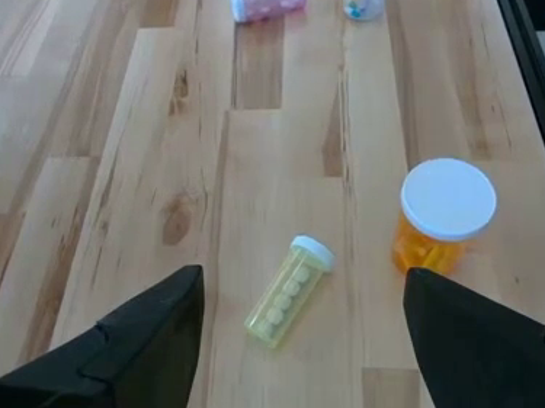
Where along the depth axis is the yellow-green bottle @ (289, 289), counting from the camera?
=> The yellow-green bottle @ (289, 289) sits about 28.3 cm away.
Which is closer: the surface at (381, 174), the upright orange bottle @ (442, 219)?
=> The upright orange bottle @ (442, 219) is nearer.
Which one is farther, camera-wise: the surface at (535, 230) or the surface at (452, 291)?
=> The farther one is the surface at (535, 230).
